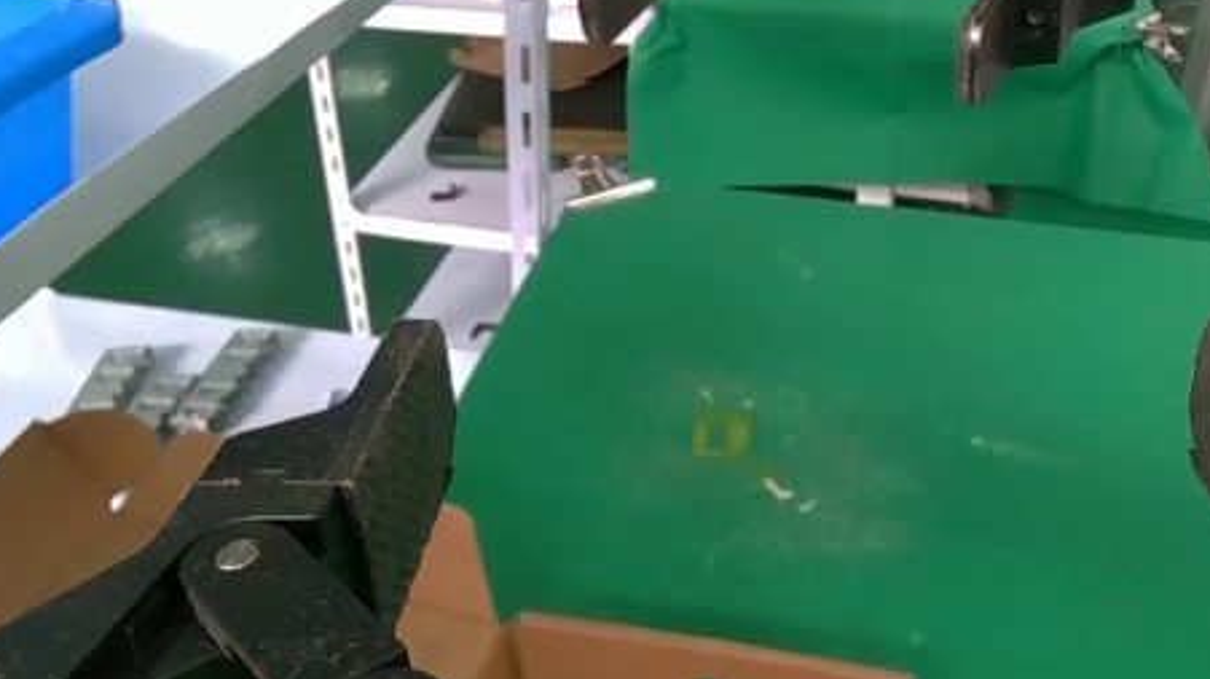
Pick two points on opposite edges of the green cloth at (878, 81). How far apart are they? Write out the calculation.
Actual size ≈ 62.7 cm
Edges: (635, 57), (1190, 112)
Apparent size = √((1190 - 635)² + (112 - 57)²) = 558 px
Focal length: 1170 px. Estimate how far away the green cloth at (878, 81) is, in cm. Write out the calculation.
Depth = focal length · actual size / apparent size = 1170 · 62.7 / 558 = 131.5 cm
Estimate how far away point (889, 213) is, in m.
0.89
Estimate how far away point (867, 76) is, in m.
1.36
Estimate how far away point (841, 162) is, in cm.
141.6
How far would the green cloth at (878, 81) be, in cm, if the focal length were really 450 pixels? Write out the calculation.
Depth = focal length · actual size / apparent size = 450 · 62.7 / 558 = 50.6 cm
